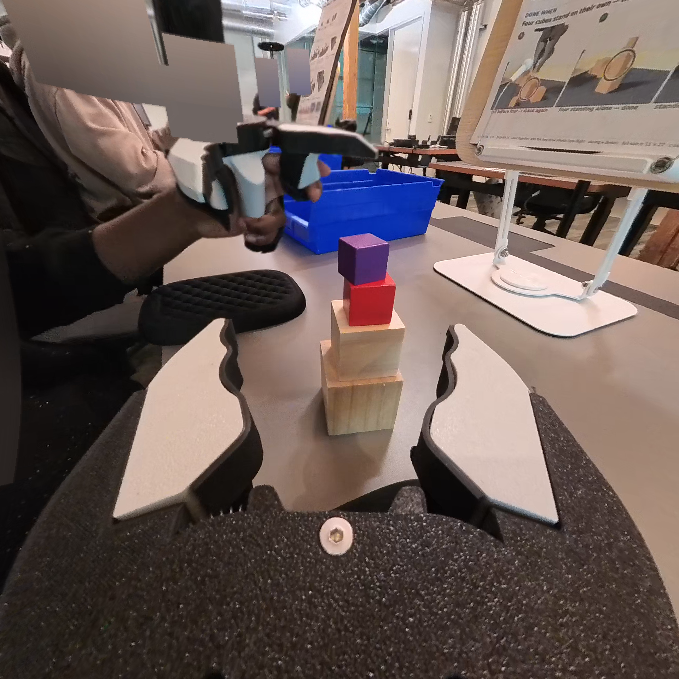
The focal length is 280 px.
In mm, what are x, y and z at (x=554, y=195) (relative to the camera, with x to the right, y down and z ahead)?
(1173, -785, 1555)

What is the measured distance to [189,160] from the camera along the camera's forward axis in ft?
0.55

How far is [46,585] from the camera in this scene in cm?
4.6

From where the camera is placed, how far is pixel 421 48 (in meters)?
4.63

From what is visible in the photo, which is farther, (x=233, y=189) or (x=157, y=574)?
(x=233, y=189)

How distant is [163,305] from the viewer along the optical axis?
12.46 inches

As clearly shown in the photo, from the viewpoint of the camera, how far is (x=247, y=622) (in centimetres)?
4.0

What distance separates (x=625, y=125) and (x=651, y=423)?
10.42 inches

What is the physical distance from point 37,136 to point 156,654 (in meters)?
1.28

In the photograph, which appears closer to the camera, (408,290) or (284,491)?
(284,491)

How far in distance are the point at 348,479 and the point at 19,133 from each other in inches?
47.92

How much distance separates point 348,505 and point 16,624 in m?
0.14

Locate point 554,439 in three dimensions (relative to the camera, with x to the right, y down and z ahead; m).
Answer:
(0.054, 0.025, 0.071)

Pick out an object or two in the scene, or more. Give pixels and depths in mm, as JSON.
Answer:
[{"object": "blue plastic bin", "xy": [367, 216], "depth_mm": 507}, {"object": "large pale wooden cube", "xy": [361, 406], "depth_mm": 192}, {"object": "grey table", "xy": [551, 386], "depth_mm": 253}, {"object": "stand", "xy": [544, 305], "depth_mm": 363}, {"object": "red cube", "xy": [371, 301], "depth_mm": 156}, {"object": "smaller wooden cube", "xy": [369, 350], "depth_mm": 170}]

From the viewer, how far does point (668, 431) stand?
217 millimetres

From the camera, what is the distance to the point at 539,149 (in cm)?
32.1

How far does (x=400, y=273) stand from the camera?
1.460 ft

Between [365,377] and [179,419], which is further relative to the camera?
[365,377]
